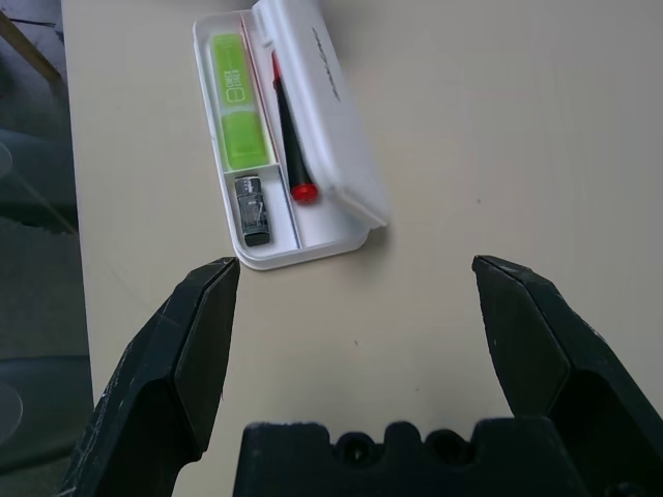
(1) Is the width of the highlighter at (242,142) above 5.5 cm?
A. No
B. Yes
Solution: A.
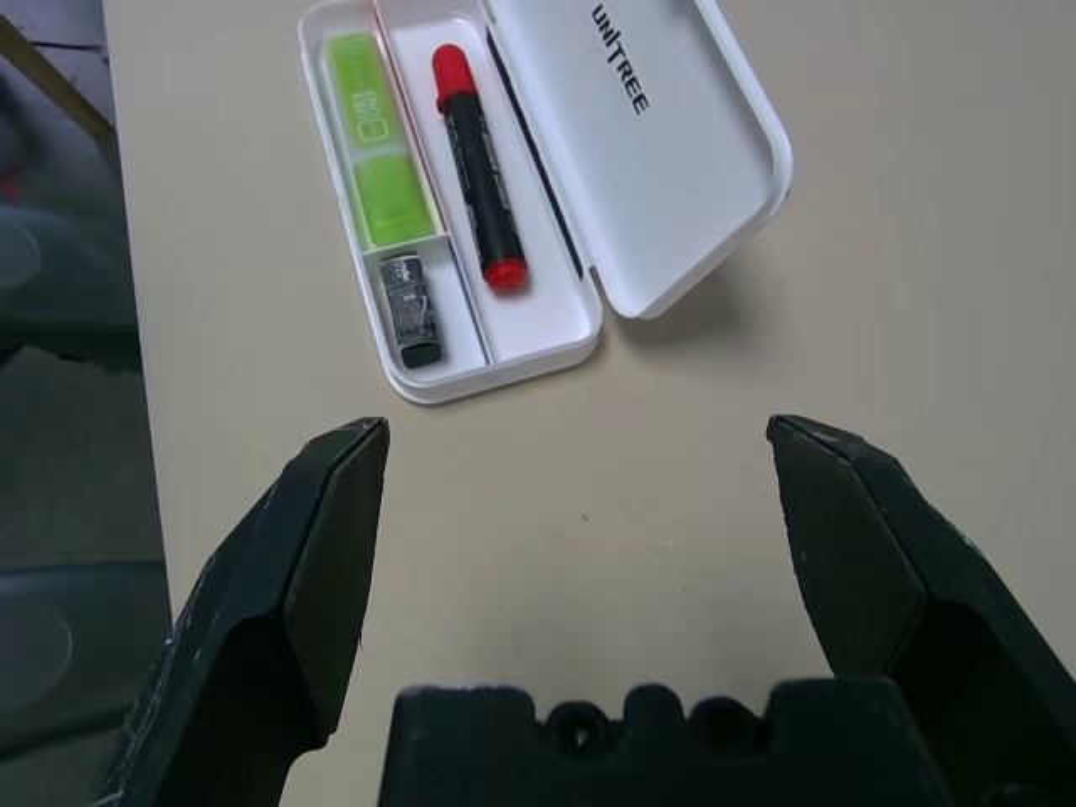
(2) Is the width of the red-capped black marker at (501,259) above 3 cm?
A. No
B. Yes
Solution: A.
